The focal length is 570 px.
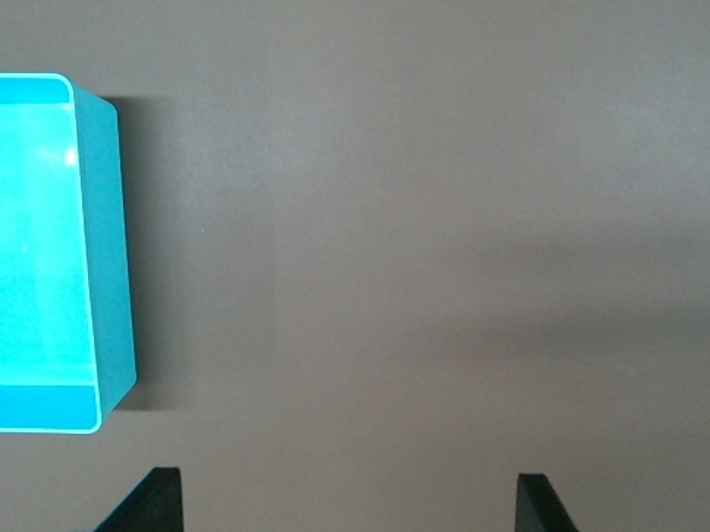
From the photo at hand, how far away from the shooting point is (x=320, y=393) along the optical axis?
621mm

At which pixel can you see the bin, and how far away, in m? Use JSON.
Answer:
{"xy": [107, 257], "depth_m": 0.569}

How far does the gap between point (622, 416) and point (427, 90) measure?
41.1cm

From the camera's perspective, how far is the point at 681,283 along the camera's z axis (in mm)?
584

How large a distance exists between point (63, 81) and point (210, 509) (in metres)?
0.47

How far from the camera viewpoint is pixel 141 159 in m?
0.60

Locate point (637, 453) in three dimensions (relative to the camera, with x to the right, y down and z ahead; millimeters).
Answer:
(317, 211, 611)

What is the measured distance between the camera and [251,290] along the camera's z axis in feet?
2.00

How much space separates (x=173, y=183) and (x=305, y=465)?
13.27 inches

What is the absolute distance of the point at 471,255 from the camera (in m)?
0.59

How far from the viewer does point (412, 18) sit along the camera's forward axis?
0.56 meters

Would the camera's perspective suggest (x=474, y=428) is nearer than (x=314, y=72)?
No

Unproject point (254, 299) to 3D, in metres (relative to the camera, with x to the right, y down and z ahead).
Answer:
(-0.106, 0.037, 0.611)

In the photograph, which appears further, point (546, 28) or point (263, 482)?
point (263, 482)

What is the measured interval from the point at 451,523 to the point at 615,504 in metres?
0.19

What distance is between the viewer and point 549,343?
60.0 cm

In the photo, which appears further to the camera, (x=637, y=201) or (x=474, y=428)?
(x=474, y=428)

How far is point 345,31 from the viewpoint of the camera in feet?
1.87
